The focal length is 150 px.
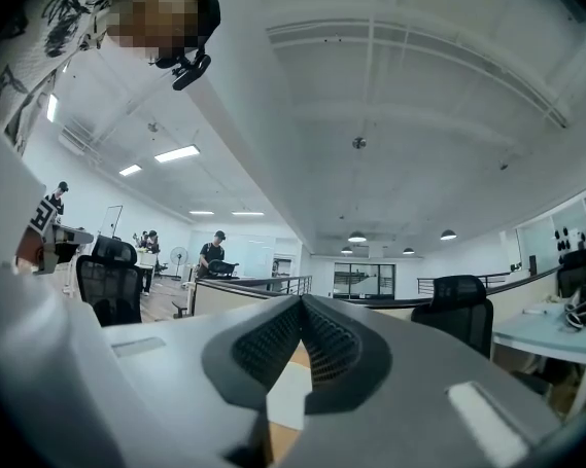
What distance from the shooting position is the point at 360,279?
6543 mm

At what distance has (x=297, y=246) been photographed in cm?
571.2

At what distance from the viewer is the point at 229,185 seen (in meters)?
4.61

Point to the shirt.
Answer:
[285, 396]

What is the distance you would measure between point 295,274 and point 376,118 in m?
5.00

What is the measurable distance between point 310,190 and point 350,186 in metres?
1.11

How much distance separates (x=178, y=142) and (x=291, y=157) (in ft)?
9.50

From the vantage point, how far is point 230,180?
434.6 centimetres

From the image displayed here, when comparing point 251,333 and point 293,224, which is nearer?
point 251,333

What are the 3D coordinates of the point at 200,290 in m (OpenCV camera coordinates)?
(-0.631, 0.393, 0.967)

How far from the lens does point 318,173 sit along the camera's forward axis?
3.48 metres

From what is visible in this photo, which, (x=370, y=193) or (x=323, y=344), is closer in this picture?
(x=323, y=344)

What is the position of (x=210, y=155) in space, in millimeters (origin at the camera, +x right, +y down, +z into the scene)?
(-2064, -1891, 3346)

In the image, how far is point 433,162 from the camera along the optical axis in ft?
7.89

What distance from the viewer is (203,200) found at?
5738 millimetres

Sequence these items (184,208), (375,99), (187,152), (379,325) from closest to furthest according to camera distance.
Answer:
(379,325), (375,99), (187,152), (184,208)

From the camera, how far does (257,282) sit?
190.6cm

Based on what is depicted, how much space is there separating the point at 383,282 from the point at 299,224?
5.34 meters
